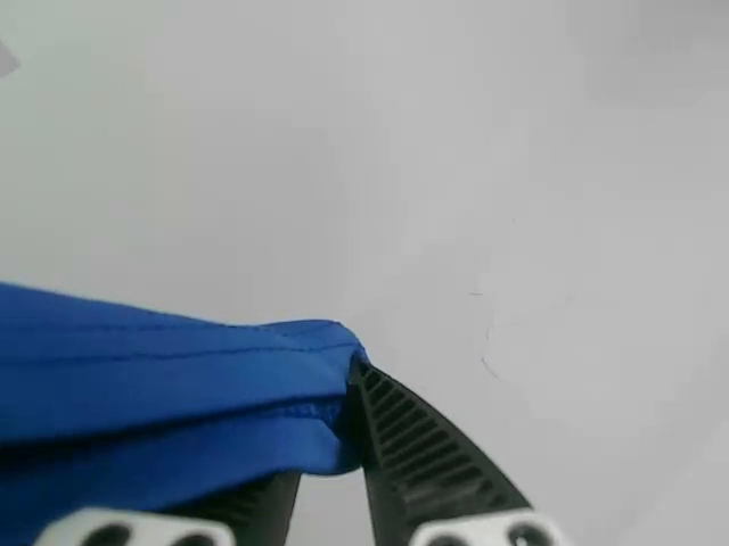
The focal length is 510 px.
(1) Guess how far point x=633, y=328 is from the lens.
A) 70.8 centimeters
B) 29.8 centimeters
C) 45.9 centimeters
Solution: A
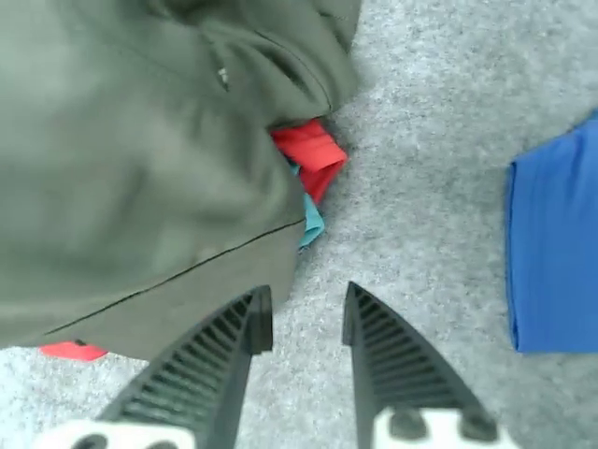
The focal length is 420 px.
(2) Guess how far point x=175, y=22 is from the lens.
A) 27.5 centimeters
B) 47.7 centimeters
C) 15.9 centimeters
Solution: C
